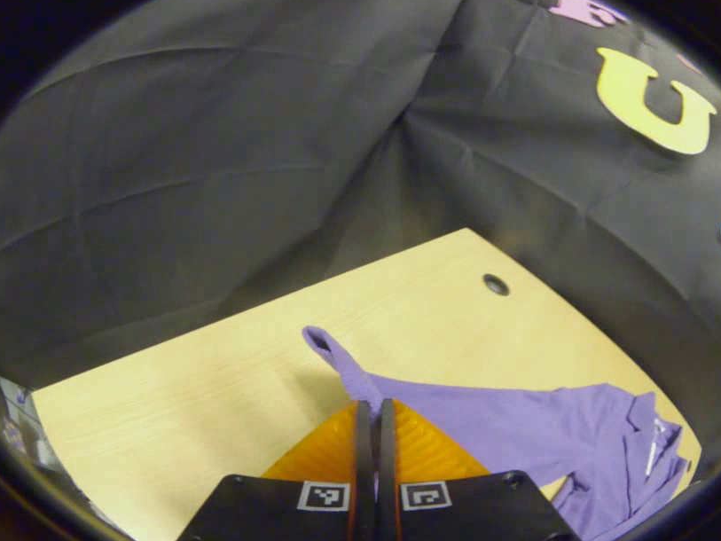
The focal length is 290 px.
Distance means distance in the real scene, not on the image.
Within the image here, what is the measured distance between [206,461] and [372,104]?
36.88 inches

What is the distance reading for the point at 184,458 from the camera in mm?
136

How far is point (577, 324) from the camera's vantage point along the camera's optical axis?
424mm

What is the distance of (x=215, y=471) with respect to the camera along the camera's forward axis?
13.6cm

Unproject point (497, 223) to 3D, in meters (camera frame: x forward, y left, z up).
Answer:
(0.658, -0.354, 0.143)

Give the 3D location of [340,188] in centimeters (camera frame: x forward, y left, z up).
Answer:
(85.8, 6.4, 29.6)

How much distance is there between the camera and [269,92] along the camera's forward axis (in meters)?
0.508

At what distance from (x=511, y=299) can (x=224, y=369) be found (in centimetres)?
42.6

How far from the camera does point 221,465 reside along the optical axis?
0.143m

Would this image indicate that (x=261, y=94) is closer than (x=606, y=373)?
No

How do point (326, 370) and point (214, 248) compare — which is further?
point (214, 248)

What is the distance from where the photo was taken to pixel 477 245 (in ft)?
1.836

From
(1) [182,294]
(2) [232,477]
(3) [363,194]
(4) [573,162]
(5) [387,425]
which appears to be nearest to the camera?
(2) [232,477]

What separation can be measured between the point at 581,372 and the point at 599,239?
1.158ft

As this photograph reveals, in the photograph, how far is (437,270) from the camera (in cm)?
42.3

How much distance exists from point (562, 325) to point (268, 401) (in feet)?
1.577

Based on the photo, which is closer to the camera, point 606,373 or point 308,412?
point 308,412

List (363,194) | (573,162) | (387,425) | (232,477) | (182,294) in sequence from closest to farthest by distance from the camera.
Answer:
(232,477), (387,425), (573,162), (182,294), (363,194)

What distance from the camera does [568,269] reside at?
20.75 inches

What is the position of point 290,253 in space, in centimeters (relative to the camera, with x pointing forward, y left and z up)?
(88.9, 22.7, 6.4)

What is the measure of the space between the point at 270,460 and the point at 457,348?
0.232 meters

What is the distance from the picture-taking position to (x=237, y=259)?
29.85 inches

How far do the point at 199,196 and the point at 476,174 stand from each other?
27.80 inches
